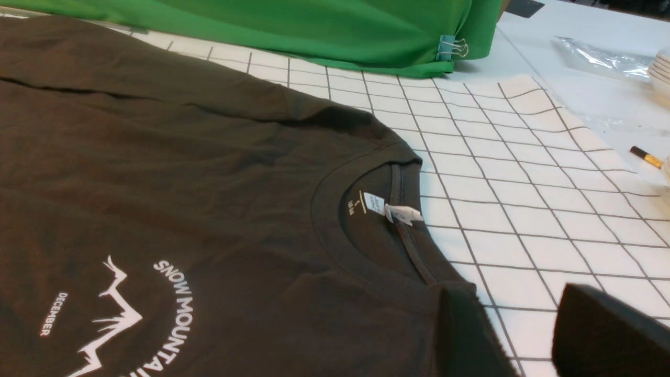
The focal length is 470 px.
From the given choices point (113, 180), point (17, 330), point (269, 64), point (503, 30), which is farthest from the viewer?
point (503, 30)

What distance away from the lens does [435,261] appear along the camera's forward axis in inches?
13.85

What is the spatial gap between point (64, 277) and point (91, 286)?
0.062ft

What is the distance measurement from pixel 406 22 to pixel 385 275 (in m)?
0.42

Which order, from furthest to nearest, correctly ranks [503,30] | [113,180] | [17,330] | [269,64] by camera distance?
[503,30]
[269,64]
[113,180]
[17,330]

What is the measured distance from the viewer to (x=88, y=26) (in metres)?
0.55

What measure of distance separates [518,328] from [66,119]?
0.41 metres

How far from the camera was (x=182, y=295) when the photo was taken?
30.1cm

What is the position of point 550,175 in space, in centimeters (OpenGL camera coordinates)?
(21.5, 2.3, -50.0)

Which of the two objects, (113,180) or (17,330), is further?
(113,180)

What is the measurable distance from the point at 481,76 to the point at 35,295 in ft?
2.00

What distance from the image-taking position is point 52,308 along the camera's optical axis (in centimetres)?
27.7

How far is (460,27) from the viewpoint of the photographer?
2.149ft

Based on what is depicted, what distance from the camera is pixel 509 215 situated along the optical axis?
0.43m

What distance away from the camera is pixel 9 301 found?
27.6 cm

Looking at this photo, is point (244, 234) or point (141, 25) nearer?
point (244, 234)

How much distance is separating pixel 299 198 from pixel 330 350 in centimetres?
14.1

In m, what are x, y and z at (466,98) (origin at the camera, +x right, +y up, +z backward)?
(0.161, 0.130, -0.629)

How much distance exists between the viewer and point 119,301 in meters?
0.29

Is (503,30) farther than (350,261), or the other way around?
(503,30)

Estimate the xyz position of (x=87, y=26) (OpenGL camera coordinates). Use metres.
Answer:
(-0.294, 0.195, -0.545)

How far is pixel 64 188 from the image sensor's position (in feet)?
1.17

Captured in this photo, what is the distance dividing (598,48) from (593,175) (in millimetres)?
493
